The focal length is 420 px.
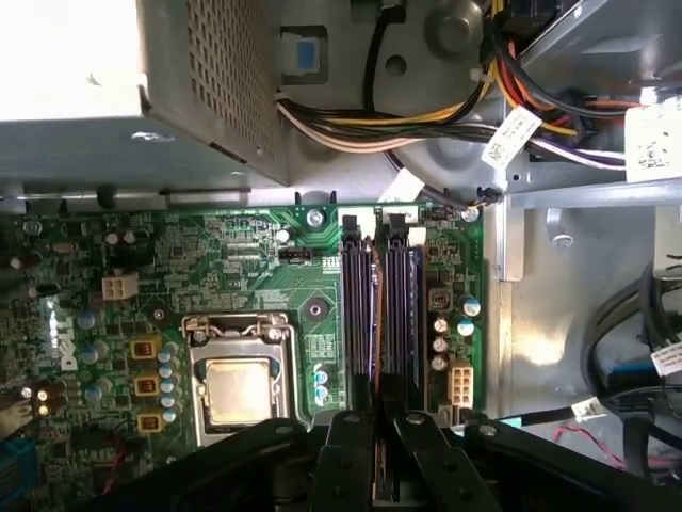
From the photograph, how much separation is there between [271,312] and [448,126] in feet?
0.391

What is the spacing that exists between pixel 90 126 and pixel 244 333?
0.499 ft

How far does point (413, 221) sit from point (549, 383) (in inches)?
4.69

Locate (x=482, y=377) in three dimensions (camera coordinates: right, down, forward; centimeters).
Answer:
(7.1, 5.9, 21.1)

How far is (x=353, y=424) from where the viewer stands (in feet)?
0.381

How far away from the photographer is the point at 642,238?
0.713 feet

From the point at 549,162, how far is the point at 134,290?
0.673 feet

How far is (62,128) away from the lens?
5.9 centimetres

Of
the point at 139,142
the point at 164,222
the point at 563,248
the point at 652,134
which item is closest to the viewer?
the point at 139,142

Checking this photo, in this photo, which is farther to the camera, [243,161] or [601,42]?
[601,42]

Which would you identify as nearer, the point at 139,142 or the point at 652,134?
the point at 139,142

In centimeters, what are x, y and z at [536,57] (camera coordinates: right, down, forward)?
(6.7, -7.0, 14.4)

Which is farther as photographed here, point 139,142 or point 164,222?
point 164,222

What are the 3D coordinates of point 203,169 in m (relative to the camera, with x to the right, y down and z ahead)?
(-0.038, -0.025, 0.116)

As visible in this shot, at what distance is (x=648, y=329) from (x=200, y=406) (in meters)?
0.218

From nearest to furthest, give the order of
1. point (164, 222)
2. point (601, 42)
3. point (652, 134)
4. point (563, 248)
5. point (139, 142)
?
point (139, 142) → point (652, 134) → point (601, 42) → point (164, 222) → point (563, 248)

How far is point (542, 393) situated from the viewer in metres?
0.227

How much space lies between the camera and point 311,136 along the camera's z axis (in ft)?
0.600

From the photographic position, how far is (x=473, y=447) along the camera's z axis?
102 mm

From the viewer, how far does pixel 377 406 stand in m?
0.139

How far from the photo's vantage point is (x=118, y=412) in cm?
20.7

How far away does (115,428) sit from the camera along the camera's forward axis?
0.208 meters

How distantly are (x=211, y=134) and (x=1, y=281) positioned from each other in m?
0.178
